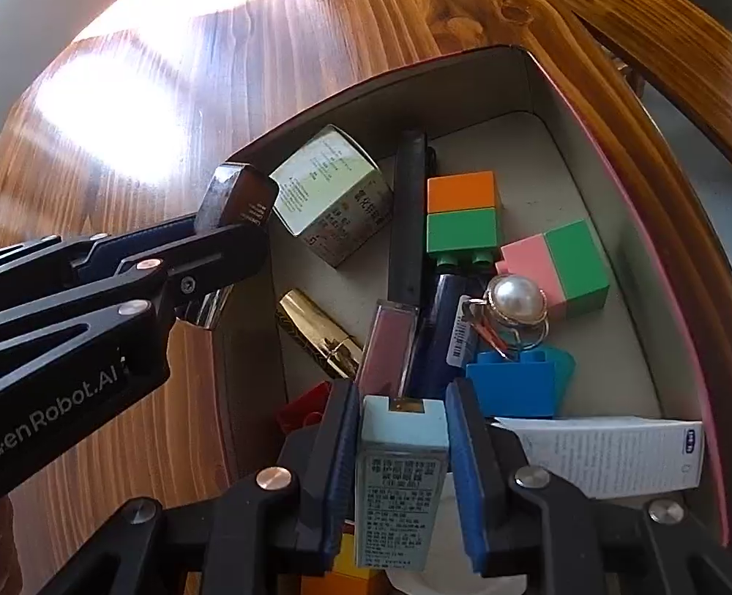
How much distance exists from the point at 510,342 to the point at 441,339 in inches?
1.15

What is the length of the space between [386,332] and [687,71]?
25.79 inches

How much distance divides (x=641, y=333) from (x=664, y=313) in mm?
41

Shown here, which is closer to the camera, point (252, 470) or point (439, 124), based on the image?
point (252, 470)

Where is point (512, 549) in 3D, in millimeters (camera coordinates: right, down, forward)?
(23, 42, 63)

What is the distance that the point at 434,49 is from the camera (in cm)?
26.9

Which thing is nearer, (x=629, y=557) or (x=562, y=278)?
(x=629, y=557)

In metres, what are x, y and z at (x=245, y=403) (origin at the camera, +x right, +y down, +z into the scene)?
(-0.055, 0.048, 0.197)

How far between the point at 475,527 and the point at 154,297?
0.088m

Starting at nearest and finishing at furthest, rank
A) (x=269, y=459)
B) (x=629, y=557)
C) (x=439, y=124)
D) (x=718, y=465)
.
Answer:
(x=629, y=557) < (x=718, y=465) < (x=269, y=459) < (x=439, y=124)

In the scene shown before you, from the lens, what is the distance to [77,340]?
0.074 m

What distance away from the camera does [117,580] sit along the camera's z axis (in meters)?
0.052

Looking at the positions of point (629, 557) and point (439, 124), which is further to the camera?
point (439, 124)

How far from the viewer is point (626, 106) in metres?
0.205

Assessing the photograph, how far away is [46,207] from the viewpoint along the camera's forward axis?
0.439 metres

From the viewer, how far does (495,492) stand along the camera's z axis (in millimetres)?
72

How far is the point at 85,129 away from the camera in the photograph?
0.458 m

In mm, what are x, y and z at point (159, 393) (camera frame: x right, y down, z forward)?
(-138, 65, 273)

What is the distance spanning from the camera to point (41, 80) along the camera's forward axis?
683 mm

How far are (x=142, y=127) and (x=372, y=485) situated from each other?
419 mm

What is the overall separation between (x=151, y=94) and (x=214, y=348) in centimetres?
35.9

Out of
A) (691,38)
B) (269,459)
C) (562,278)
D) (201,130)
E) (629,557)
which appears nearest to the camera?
(629,557)

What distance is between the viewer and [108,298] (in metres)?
0.095
